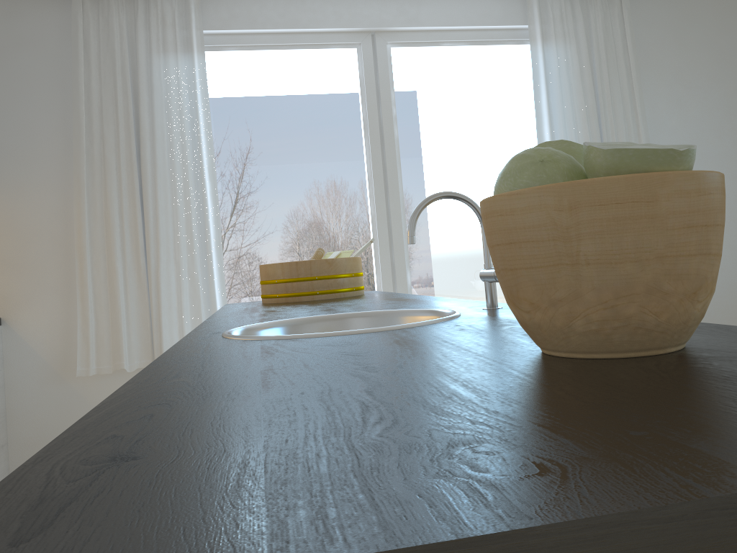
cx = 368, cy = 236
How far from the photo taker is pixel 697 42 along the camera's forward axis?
13.6 ft

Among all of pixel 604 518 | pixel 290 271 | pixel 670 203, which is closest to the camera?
pixel 604 518

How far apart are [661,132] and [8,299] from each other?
3.95m

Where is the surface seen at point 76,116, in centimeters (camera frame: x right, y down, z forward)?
(-155, -64, 339)

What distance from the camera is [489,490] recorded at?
241 millimetres

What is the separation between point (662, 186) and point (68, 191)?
11.4 ft

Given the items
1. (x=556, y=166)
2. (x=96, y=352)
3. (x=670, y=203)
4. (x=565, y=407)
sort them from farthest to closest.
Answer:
(x=96, y=352) → (x=556, y=166) → (x=670, y=203) → (x=565, y=407)

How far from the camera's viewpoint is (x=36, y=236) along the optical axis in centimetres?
338

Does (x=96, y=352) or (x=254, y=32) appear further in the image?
(x=254, y=32)

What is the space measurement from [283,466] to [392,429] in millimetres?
73

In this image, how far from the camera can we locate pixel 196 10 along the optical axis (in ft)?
11.8

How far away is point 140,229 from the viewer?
3390mm

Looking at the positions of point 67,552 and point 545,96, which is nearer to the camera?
point 67,552

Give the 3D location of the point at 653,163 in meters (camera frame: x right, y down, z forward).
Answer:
(0.21, -0.05, 0.48)

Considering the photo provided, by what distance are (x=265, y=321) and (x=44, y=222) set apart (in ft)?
8.52

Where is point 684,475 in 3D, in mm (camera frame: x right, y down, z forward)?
(119, 90, 240)

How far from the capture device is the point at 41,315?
11.0ft

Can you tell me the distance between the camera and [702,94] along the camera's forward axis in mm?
4129

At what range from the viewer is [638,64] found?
400cm

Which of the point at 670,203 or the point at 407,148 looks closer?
the point at 670,203

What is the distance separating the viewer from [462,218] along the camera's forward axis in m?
3.89

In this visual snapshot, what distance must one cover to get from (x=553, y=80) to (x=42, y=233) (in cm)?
306

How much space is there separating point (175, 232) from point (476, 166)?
5.98 feet
